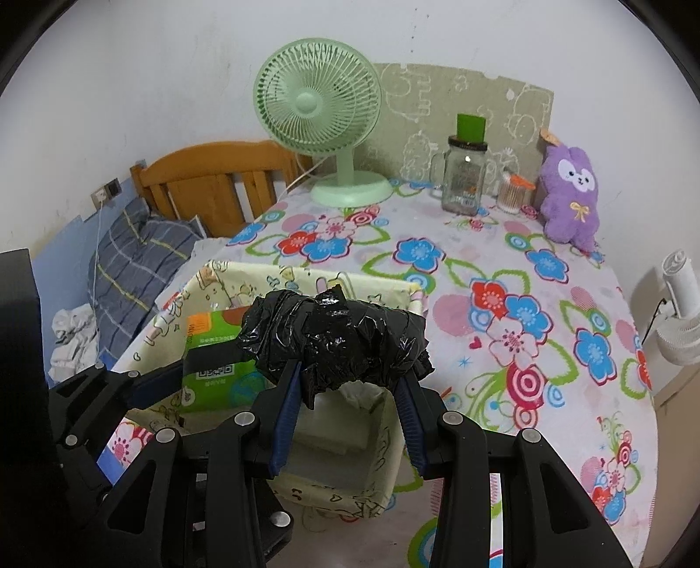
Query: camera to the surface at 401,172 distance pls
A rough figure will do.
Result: ~58cm
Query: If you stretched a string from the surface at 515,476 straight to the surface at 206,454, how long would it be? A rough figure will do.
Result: ~9cm
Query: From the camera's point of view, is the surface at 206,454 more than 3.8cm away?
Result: yes
